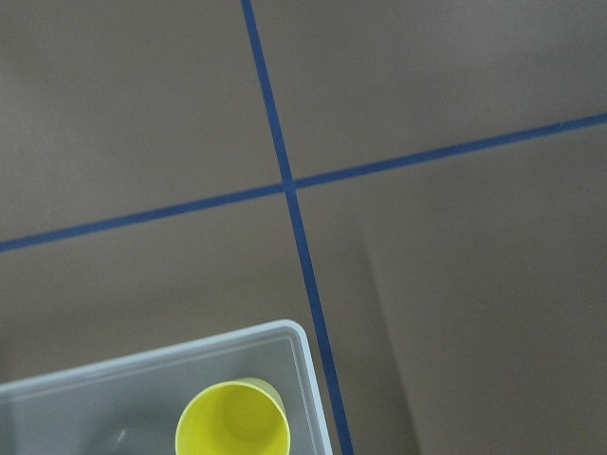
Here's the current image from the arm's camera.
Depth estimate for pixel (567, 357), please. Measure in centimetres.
37.1
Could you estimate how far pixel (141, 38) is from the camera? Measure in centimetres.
40.0
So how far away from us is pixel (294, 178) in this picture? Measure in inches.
15.2
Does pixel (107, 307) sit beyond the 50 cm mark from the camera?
no
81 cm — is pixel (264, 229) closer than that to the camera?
yes
